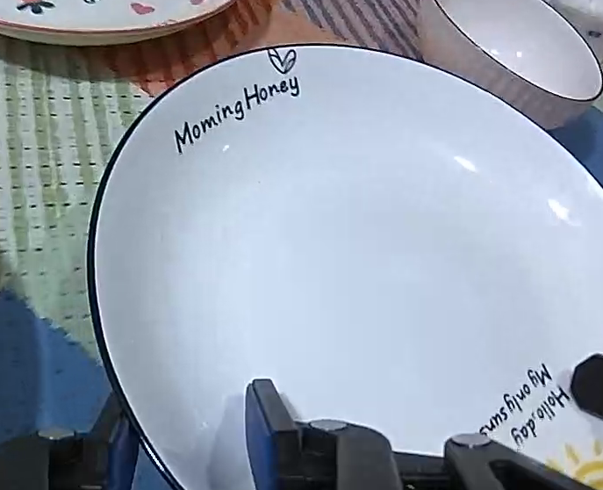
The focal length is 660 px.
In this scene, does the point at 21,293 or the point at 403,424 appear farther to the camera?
the point at 21,293

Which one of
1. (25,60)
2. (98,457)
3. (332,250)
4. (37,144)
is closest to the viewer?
(98,457)

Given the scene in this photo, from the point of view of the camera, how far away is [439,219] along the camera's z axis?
22.9 cm

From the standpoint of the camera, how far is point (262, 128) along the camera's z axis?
8.36 inches

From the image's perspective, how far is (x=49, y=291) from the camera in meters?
0.22

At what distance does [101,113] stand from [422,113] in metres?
0.14

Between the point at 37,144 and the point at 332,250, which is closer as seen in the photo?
the point at 332,250

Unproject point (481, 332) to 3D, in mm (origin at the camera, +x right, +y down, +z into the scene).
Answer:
(60, 28, 211)

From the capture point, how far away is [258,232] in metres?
0.20

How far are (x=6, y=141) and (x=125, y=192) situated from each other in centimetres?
11.7

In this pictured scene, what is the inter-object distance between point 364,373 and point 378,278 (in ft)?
0.11

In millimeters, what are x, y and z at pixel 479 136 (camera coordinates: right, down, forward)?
(68, -40, 239)

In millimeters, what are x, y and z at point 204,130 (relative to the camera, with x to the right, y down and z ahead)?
(-29, -35, 199)

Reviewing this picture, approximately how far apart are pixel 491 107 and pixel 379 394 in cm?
11.9

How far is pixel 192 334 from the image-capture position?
0.559 ft

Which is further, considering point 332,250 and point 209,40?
point 209,40

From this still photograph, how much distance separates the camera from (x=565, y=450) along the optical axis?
0.19 meters

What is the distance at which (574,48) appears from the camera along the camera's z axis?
14.65 inches

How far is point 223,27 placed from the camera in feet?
1.13

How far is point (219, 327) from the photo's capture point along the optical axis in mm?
178

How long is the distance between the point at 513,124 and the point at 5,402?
206mm

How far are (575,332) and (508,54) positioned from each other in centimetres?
23.5

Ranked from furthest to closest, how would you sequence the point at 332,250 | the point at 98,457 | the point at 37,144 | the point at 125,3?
the point at 125,3, the point at 37,144, the point at 332,250, the point at 98,457
